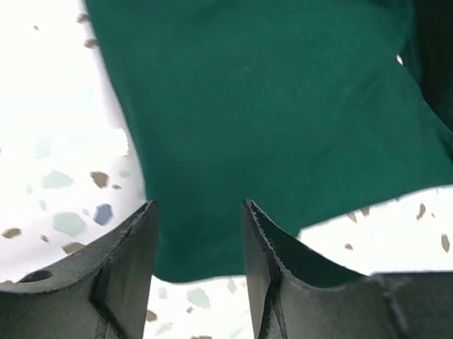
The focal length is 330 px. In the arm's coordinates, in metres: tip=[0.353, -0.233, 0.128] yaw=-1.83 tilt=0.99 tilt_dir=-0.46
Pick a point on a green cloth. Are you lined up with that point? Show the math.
Green cloth: at (262, 88)
Going straight down, the gripper lands at: (168, 198)
Error right in the picture: about 0.071 m
Error up in the picture: about 0.085 m
Picture right, in the arm's axes = (cos(yaw), sin(yaw)) = (cos(-1.83), sin(-1.83)) = (-0.256, -0.967)
Picture up, in the arm's axes = (-sin(yaw), cos(yaw)) = (0.967, -0.256)
Move = error right * picture right + error up * picture up = 0.071 * (-0.256, -0.967) + 0.085 * (0.967, -0.256) = (0.064, -0.090) m
Goal = tip + move = (0.353, -0.233) + (0.064, -0.090) = (0.417, -0.323) m
Distance to move = sqrt(0.064^2 + (-0.090)^2) = 0.110 m
Lined up (within 0.02 m)? 0.110 >= 0.02, so no
